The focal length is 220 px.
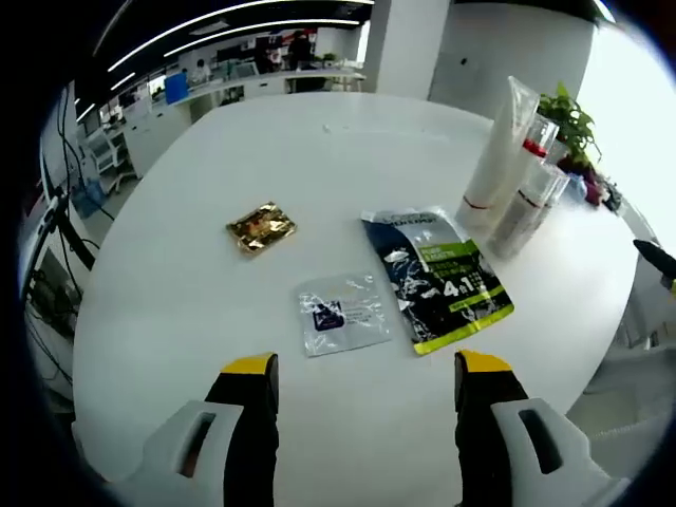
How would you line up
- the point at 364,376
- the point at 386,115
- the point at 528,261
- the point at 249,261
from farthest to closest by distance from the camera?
the point at 386,115 → the point at 528,261 → the point at 249,261 → the point at 364,376

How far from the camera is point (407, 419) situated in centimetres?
12.2

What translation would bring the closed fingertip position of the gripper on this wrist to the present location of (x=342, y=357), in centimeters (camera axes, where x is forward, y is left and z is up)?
(2.4, 1.0, -1.9)

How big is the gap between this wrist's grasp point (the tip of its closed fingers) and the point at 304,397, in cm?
5.5

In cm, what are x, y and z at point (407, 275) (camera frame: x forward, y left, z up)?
(19.3, -4.1, -1.3)

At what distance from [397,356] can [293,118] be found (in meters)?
0.566

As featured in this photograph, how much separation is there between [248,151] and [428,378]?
42.5 cm

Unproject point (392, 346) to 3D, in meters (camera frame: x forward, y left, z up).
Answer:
(0.156, -0.024, -0.064)

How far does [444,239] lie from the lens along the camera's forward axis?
230mm

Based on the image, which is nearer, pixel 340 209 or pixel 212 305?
pixel 212 305

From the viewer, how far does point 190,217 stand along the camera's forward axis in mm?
219

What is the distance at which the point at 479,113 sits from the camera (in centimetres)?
203.2

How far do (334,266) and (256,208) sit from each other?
125 millimetres

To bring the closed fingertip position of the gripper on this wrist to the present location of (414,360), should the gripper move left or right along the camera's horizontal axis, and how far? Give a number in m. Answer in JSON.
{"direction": "right", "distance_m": 0.043}

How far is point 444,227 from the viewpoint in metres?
0.243

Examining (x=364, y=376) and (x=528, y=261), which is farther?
(x=528, y=261)

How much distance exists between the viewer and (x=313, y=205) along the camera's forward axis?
0.247 m

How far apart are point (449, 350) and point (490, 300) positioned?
70 millimetres

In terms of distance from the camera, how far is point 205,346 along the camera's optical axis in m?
0.134

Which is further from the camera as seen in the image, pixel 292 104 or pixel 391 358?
pixel 292 104

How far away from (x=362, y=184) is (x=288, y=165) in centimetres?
12.0

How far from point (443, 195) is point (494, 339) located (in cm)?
20.5

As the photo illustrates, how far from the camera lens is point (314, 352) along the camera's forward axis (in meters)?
0.148

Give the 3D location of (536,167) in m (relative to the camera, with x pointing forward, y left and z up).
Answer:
(0.150, -0.167, 0.088)

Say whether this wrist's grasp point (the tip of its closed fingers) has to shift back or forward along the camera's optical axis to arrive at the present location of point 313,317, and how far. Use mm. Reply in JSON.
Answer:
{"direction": "forward", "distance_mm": 40}

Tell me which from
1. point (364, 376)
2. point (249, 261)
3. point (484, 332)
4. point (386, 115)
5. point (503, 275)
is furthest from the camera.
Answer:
point (386, 115)

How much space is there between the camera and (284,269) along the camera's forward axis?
0.619 ft
